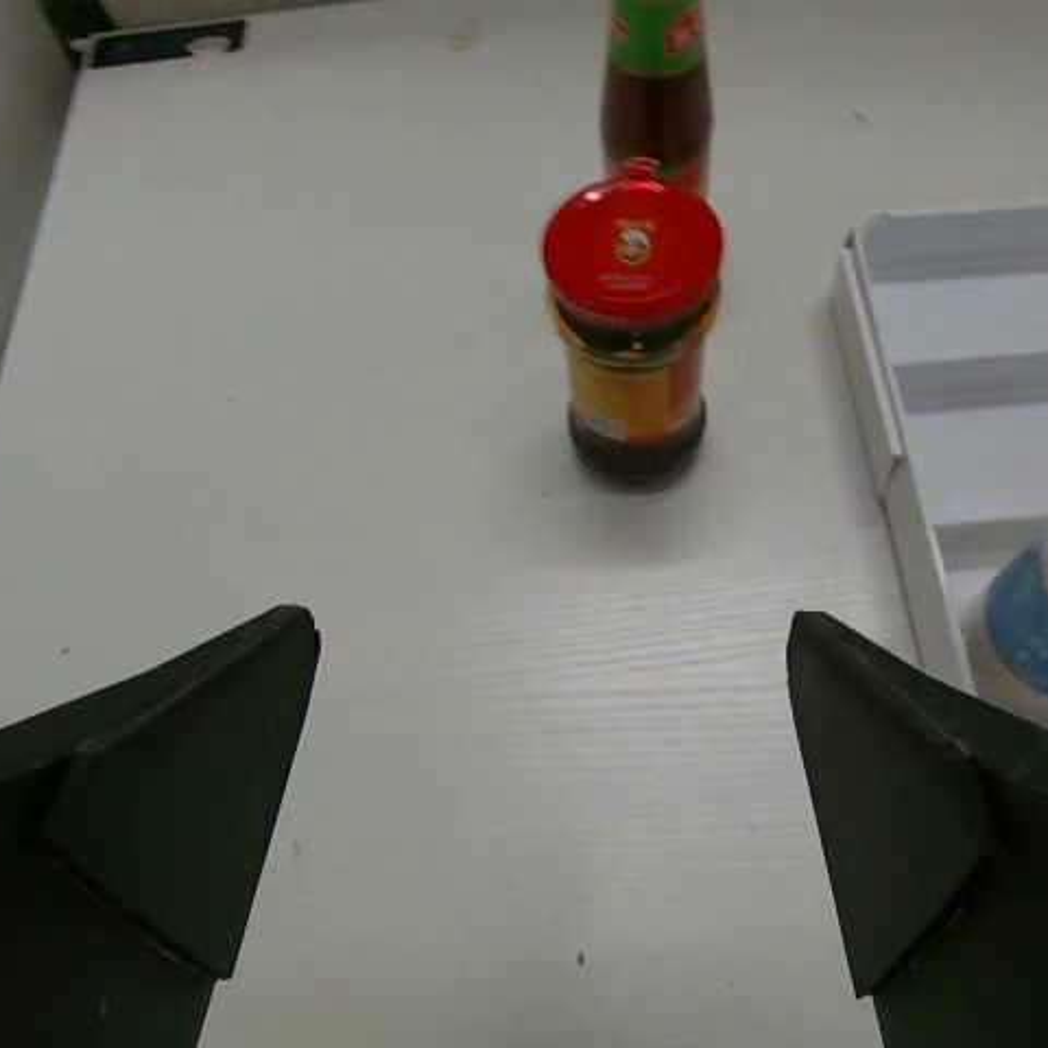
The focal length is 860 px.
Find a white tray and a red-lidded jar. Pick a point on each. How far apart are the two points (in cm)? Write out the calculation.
White tray: pixel (1022, 339), depth ≈ 42.3 cm
Red-lidded jar: pixel (634, 245), depth ≈ 30.1 cm
Offset in the image plane ≈ 20.1 cm
Depth offset = 42.3 - 30.1 = 12.2 cm
Distance = sqrt(offset in the image plane^2 + depth offset^2) = sqrt(20.1^2 + 12.2^2) = 23.5 cm
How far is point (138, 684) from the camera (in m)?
0.106
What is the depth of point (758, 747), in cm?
35.7
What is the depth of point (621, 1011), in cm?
31.9
